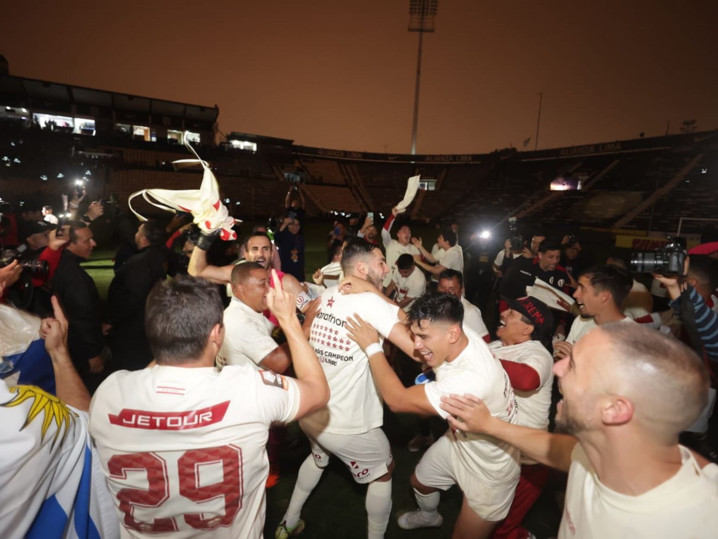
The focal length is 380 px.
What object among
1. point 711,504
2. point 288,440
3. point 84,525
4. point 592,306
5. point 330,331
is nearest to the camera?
point 711,504

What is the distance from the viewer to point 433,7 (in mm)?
36559

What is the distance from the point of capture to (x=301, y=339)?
206cm

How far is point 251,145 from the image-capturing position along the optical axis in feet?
159

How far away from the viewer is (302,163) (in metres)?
47.2

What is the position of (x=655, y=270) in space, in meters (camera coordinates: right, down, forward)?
(2.35, 0.01, 3.04)

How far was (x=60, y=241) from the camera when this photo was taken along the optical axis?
14.6 ft

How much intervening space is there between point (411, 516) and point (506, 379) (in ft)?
5.50

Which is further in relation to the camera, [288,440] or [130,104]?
[130,104]

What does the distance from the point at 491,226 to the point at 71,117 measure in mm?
47598

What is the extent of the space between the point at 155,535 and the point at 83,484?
407mm

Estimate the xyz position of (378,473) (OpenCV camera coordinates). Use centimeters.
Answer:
(16, 162, 304)

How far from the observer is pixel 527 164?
39.5 meters

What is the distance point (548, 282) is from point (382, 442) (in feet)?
14.3

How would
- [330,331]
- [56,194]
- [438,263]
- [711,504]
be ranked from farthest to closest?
[56,194] → [438,263] → [330,331] → [711,504]

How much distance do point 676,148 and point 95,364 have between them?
1504 inches

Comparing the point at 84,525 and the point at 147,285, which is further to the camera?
the point at 147,285

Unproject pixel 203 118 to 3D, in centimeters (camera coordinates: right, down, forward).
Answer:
(-1909, -1854, 4710)

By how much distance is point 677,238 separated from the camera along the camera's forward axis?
6.21 m

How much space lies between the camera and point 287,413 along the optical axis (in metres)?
1.82

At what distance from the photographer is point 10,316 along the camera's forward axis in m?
2.43

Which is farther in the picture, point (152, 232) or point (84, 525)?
point (152, 232)

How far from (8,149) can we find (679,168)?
173 ft
